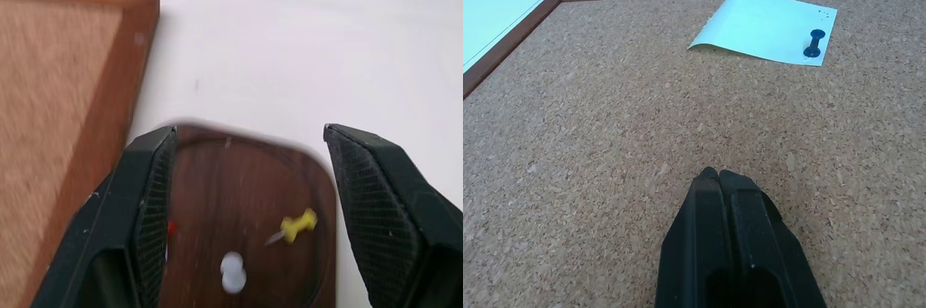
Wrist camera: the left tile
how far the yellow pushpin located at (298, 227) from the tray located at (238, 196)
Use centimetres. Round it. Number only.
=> 3
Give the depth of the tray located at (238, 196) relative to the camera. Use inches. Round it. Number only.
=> 6
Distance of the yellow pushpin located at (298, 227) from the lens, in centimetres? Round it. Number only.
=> 15
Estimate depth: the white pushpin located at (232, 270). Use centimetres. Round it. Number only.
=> 14
